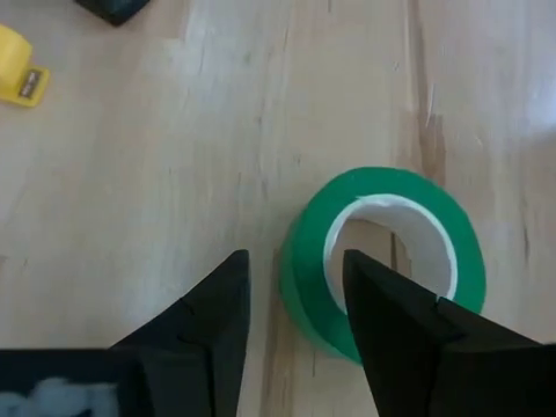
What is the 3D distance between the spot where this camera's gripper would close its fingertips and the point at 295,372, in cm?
4.0

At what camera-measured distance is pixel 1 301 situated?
0.117 metres

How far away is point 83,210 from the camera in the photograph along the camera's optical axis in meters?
0.129

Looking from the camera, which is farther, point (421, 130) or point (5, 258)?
point (421, 130)

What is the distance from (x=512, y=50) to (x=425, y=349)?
17.2cm

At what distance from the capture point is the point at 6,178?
12.7cm

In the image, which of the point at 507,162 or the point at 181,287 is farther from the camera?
the point at 507,162

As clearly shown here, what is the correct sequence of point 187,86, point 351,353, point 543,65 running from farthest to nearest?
1. point 543,65
2. point 187,86
3. point 351,353

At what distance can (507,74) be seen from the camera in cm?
17.3

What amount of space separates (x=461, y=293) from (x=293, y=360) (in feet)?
0.189

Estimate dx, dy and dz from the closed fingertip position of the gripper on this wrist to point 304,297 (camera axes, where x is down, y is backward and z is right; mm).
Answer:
(7, 0, 0)

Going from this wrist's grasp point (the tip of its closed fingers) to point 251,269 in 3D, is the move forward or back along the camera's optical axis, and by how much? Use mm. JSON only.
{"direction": "forward", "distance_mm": 23}

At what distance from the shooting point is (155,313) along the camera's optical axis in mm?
124

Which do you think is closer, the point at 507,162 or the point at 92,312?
the point at 92,312

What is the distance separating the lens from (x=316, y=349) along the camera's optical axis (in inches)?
5.05

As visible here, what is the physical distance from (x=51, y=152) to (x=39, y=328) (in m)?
0.060

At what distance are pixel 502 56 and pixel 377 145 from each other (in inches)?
3.20

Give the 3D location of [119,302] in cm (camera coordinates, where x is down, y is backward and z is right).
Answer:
(3.1, -12.3, -5.2)

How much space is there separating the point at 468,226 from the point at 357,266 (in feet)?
0.170

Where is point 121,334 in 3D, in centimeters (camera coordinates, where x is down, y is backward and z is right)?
(4.1, -12.0, -5.1)

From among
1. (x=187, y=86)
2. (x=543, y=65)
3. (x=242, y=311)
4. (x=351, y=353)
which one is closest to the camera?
(x=242, y=311)

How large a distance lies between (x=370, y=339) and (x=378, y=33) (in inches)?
5.42

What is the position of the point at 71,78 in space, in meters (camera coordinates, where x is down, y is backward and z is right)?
(-0.050, -0.141, -0.079)

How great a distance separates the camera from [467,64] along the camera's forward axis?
6.74 inches

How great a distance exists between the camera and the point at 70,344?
117 mm

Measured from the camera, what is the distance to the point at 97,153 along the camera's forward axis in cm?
13.5

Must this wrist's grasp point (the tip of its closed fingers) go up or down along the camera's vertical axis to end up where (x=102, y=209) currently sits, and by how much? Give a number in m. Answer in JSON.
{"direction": "up", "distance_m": 0.018}
